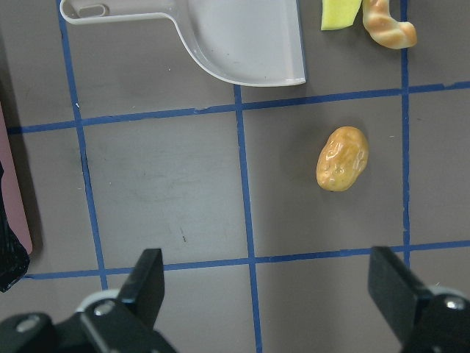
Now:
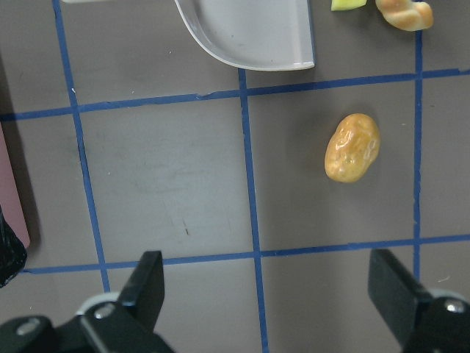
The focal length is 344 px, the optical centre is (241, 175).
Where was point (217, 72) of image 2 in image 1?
[214, 87]
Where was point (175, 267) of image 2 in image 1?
[172, 273]
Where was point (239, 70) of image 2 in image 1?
[234, 86]
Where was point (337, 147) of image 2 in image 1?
[327, 158]
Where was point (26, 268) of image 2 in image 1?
[28, 273]
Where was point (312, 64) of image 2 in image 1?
[303, 80]
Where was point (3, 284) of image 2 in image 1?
[5, 288]
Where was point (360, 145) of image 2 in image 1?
[350, 155]
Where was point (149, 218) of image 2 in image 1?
[148, 226]
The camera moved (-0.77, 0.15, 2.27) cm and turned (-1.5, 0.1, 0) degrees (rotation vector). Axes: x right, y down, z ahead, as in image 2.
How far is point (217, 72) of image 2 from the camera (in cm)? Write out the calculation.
Same point in image 1: (214, 87)
Lens distortion: small
Without the rotation = (214, 87) rotated by (1.5, -0.1, 0) degrees = (213, 77)
Disparity in y = 77 − 72 = 5 px, too small to triangulate
Depth ≈ 46.9 cm
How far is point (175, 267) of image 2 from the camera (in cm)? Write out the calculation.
Same point in image 1: (172, 273)
Lens distortion: small
Without the rotation = (172, 273) rotated by (1.5, -0.1, 0) degrees = (172, 263)
Disparity in y = 263 − 267 = -4 px, too small to triangulate
Depth ≈ 52.8 cm
